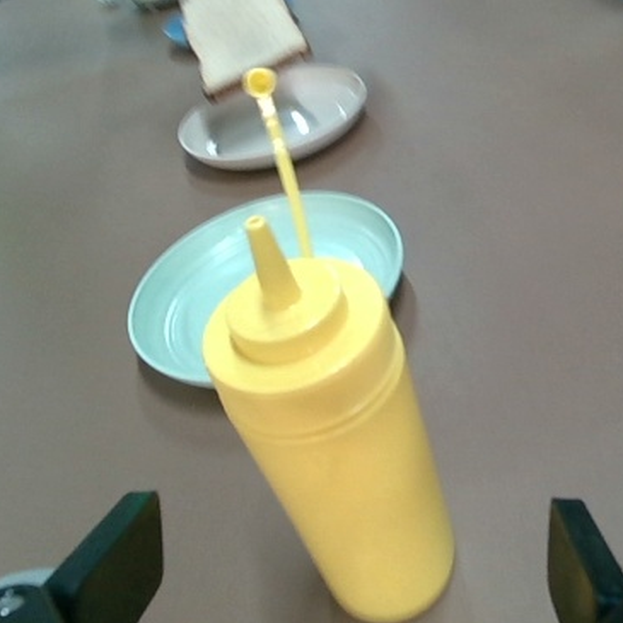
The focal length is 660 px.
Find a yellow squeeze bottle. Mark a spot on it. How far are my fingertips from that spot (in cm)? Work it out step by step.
Where the fingertips would meet: pixel (361, 512), depth ≈ 16.4 cm
Yellow squeeze bottle: pixel (304, 350), depth ≈ 19.1 cm
Forward = object depth - fingertip depth = 19.1 - 16.4 = 2.7 cm
Right of the fingertips ≈ -1.8 cm
Down from the fingertips ≈ -3.7 cm
Distance = sqrt(forward^2 + right^2 + down^2) = sqrt(2.7^2 + (-1.8)^2 + (-3.7)^2) = 4.9 cm
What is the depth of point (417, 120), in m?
0.657
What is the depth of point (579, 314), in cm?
41.4
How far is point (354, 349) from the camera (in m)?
0.194
